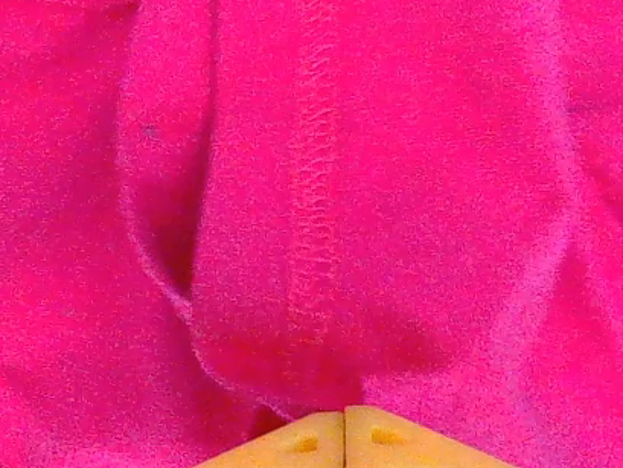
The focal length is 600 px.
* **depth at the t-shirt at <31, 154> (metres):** 0.122
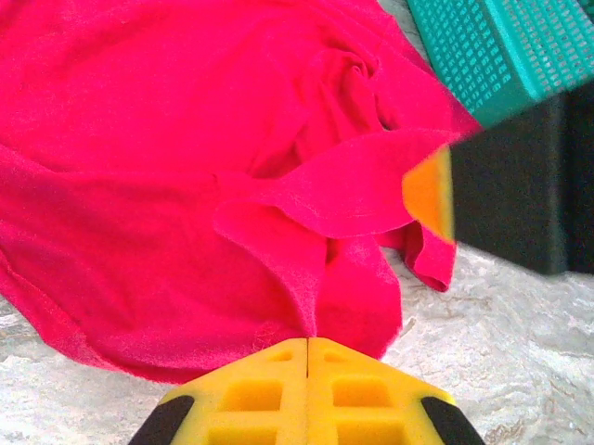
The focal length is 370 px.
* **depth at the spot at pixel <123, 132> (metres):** 0.263
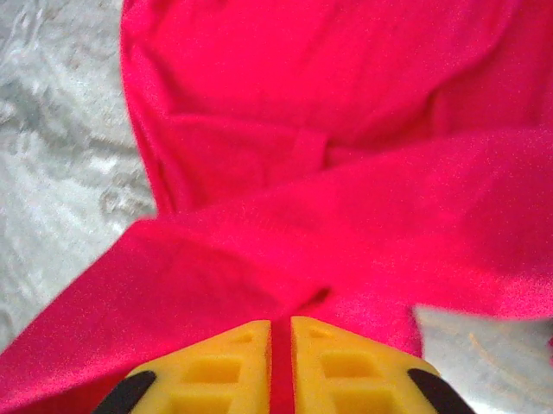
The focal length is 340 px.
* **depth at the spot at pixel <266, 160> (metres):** 0.229
